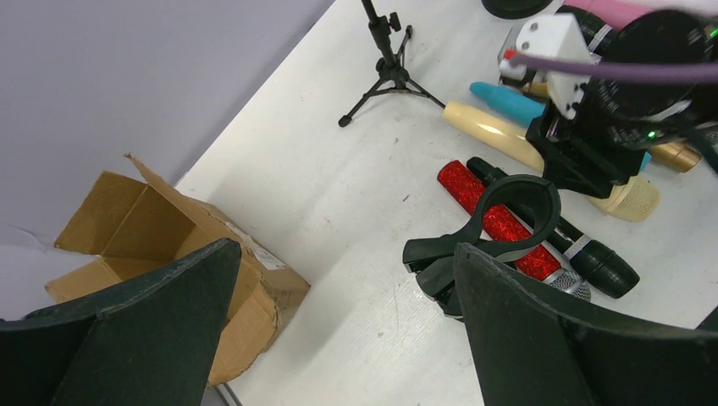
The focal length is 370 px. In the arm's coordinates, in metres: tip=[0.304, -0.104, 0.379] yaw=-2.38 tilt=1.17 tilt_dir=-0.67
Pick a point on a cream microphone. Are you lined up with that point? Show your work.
Cream microphone: pixel (629, 205)
Where the gripper would land, going straight down: (442, 289)
Gap right in the image ≈ 0.207 m
Gap up in the image ≈ 0.082 m
Image right, in the arm's axes = (cos(yaw), sin(yaw)) = (cos(-2.38), sin(-2.38)) = (-0.724, -0.690)
Image up, in the arm's axes = (-sin(yaw), cos(yaw)) = (0.690, -0.724)
Move = gap right · image right + gap up · image up = 0.207 · (-0.724, -0.690) + 0.082 · (0.690, -0.724) = (-0.093, -0.202) m
Goal = tip + move = (0.304, -0.104) + (-0.093, -0.202) = (0.211, -0.306) m
Distance to move = √((-0.093)² + (-0.202)²) = 0.222 m
Lined up (within 0.02 m)? 0.222 ≥ 0.02, so no
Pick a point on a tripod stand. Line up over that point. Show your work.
Tripod stand: pixel (392, 71)
Where the gripper would land, going straight down: (442, 289)
Gap right in the image ≈ -0.044 m
Gap up in the image ≈ 0.294 m
Image right, in the arm's axes = (cos(yaw), sin(yaw)) = (cos(-2.38), sin(-2.38)) = (-0.724, -0.690)
Image up, in the arm's axes = (-sin(yaw), cos(yaw)) = (0.690, -0.724)
Move = gap right · image right + gap up · image up = -0.044 · (-0.724, -0.690) + 0.294 · (0.690, -0.724) = (0.235, -0.182) m
Goal = tip + move = (0.304, -0.104) + (0.235, -0.182) = (0.539, -0.286) m
Distance to move = √(0.235² + (-0.182)²) = 0.297 m
Lined up to begin with (within 0.02 m)? 0.297 ≥ 0.02, so no
